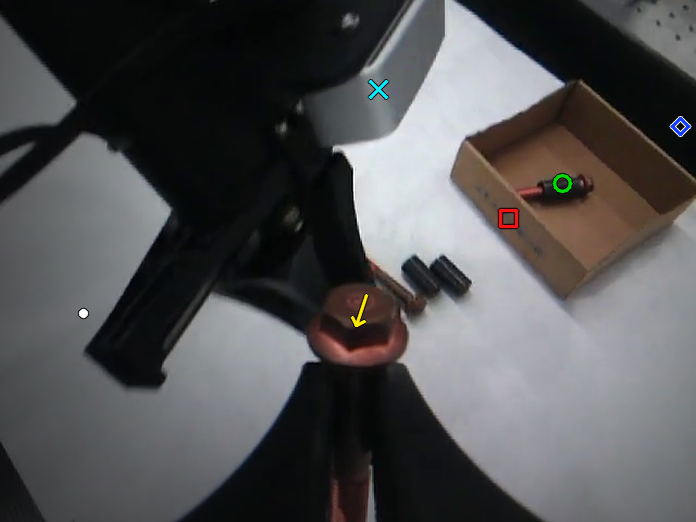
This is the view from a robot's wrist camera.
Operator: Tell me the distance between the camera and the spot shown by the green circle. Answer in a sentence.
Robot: The depth is 48.0 cm.
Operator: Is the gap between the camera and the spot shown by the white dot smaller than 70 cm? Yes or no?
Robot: Yes.
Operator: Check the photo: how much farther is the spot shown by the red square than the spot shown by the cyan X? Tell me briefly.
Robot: About 30.3 cm.
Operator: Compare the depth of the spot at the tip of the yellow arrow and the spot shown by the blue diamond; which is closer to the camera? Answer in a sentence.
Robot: The spot at the tip of the yellow arrow is closer to the camera.
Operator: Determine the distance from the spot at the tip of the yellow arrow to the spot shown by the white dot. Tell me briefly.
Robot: Around 39.8 cm, point to point.
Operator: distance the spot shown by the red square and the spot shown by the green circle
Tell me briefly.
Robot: About 6.8 cm, straight-line.
